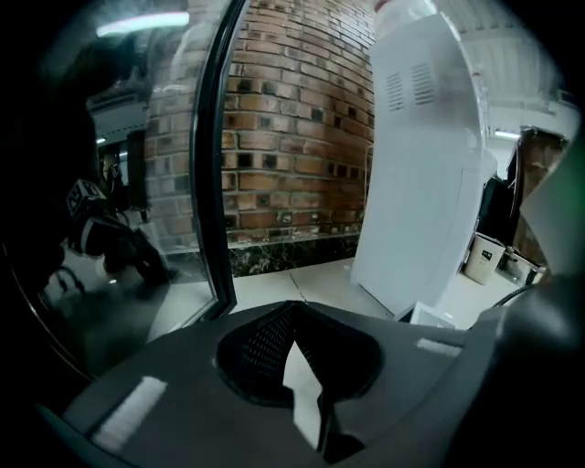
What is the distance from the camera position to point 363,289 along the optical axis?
0.411 m

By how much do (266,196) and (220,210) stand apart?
19.8cm

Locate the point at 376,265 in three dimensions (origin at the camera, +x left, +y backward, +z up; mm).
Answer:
(-242, -353, -93)

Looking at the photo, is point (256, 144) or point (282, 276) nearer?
point (256, 144)

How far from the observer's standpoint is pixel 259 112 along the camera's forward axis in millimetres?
321

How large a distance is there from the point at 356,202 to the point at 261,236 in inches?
16.06

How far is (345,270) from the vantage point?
0.518 meters

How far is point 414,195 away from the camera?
9.40 inches

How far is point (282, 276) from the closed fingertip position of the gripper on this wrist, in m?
0.380

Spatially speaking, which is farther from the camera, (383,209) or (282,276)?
(282,276)

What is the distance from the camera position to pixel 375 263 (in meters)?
0.356

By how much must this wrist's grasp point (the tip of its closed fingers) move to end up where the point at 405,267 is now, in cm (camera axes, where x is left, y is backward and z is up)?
(-26.3, -16.0, -2.9)

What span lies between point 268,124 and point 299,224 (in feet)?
1.099

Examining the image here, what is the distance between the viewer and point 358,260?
0.416 meters

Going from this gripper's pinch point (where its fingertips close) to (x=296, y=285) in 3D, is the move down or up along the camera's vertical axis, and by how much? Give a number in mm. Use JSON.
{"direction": "down", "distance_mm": 119}

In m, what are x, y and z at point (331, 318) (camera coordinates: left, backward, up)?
(-0.023, -0.071, -0.049)

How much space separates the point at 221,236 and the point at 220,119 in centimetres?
21.6

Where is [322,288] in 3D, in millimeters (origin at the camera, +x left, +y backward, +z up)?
(-100, -424, -180)

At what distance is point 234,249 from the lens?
16.59 inches

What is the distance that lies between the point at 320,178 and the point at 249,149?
24.9 centimetres

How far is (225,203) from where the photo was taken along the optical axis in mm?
382

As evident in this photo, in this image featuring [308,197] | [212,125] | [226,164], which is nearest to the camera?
[212,125]

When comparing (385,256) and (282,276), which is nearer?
(385,256)

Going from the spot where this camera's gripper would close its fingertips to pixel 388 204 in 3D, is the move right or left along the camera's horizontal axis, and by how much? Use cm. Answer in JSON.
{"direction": "right", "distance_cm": 23.9}

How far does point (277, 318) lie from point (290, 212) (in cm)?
40.0

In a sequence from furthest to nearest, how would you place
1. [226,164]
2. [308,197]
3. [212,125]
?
[308,197] → [226,164] → [212,125]

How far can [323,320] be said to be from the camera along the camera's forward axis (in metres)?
0.073
